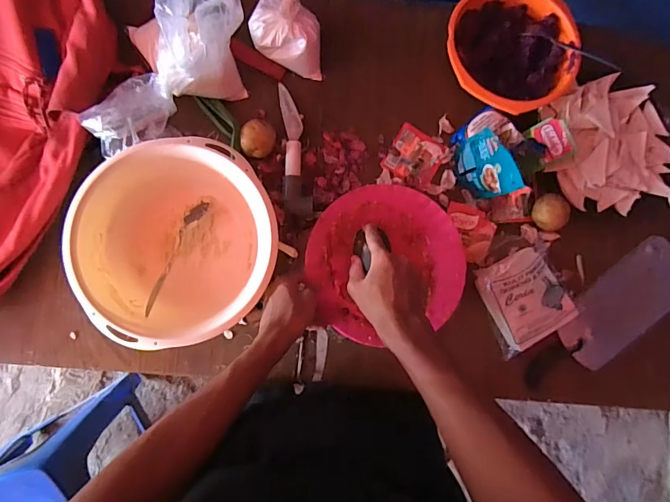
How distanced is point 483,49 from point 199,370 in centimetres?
64.1

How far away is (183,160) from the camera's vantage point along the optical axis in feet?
1.856

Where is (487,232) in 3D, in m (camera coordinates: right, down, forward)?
(0.227, -0.029, 0.663)

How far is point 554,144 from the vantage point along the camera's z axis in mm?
652

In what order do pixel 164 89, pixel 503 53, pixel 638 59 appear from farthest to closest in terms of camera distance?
pixel 638 59 > pixel 503 53 > pixel 164 89

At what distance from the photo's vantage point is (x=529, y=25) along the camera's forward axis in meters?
0.674

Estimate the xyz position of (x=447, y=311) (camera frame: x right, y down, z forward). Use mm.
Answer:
(154, 83, 611)

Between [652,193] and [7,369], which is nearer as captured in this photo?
[652,193]

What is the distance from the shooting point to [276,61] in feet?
2.050

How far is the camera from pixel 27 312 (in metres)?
0.562

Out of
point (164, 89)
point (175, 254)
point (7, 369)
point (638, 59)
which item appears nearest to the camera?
point (164, 89)

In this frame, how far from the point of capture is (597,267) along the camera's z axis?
0.695 m

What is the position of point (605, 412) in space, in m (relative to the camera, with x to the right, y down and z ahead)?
(0.904, 0.540, 1.540)

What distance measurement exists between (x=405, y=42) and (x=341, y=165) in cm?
24.4

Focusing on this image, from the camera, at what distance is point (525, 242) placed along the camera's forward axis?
0.684 metres

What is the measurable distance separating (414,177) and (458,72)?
0.527 ft

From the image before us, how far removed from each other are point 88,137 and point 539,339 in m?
0.692

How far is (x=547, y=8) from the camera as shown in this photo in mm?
679

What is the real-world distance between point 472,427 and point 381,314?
14.8cm

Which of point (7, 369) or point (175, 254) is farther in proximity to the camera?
point (7, 369)

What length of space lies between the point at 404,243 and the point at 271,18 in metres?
0.361

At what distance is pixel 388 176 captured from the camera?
0.657 m

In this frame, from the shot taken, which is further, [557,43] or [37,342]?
[557,43]
